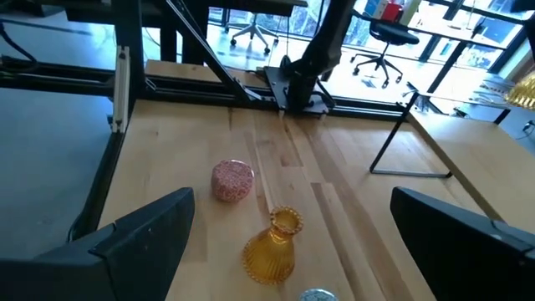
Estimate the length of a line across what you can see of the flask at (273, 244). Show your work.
Real size: about 6.0 cm
Edge pixels: (259, 232), (294, 261)
Apparent size = sqrt((294 - 259)^2 + (261 - 232)^2) = 45 px
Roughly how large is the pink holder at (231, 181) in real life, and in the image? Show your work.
Real size: about 6.6 cm
Edge pixels: (232, 160), (232, 202)
Apparent size = 202 - 160 = 42 px
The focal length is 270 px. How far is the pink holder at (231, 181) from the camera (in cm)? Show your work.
Distance from the camera = focal length * real size / apparent size = 270 * 6.6 / 42 = 42.4 cm
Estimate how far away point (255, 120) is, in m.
0.594
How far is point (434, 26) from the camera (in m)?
2.521
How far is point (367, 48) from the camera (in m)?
3.469
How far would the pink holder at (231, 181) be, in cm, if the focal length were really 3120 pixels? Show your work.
Distance from the camera = focal length * real size / apparent size = 3120 * 6.6 / 42 = 490.3 cm
